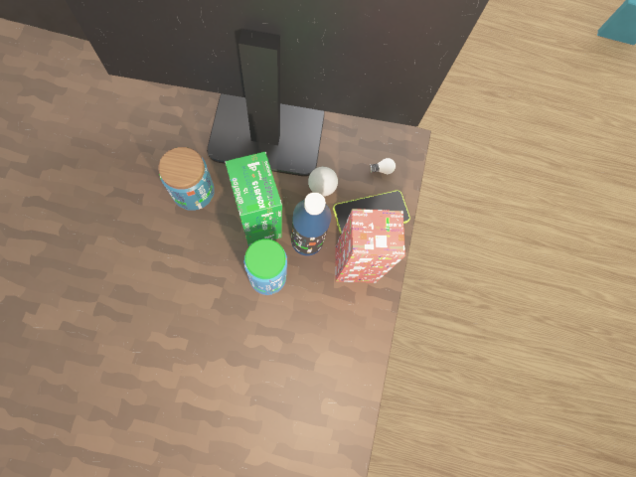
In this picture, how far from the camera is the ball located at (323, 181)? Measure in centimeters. 79.8 cm
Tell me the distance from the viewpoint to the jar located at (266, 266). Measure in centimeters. 65.0 cm
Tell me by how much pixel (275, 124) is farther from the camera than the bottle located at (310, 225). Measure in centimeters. 12.5 cm
